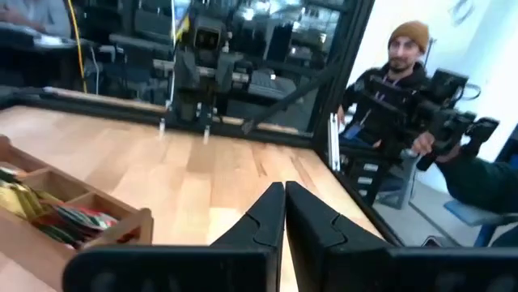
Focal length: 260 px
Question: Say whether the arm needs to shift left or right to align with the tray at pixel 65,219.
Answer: left

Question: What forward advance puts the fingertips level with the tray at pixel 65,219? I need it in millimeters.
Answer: approx. 106mm

